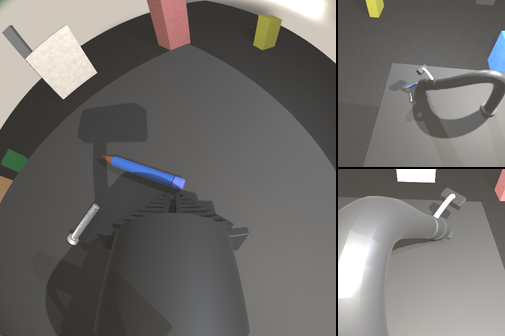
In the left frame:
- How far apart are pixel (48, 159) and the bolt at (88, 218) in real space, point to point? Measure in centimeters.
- 12.7 cm
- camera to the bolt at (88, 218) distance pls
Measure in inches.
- 5.2 in
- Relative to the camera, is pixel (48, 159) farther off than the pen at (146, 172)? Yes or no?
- yes
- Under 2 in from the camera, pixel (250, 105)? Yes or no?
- no
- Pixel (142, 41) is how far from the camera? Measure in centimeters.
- 189.2 cm
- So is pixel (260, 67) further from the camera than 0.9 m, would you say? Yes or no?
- yes
